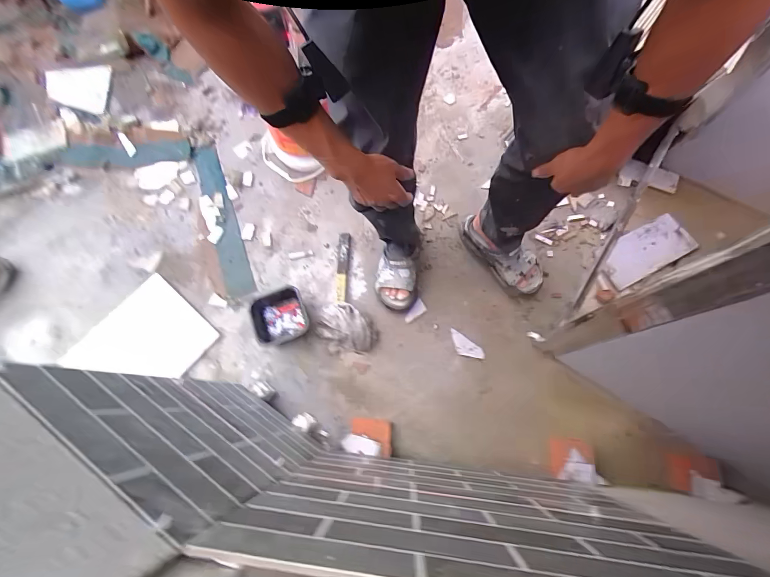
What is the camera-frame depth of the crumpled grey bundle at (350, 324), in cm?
108.5
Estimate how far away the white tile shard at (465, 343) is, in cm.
107.1
